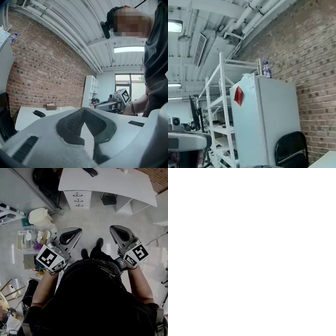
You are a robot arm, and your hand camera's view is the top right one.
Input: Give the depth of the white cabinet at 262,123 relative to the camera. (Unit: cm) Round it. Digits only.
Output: 84
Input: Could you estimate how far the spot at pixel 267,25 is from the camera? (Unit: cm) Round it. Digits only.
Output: 178
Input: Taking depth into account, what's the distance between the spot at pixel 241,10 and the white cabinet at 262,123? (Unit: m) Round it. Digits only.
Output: 1.77
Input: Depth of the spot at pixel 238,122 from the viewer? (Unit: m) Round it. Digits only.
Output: 1.09
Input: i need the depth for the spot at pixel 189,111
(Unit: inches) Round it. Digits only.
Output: 180
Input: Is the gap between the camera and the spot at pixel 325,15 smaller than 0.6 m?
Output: no
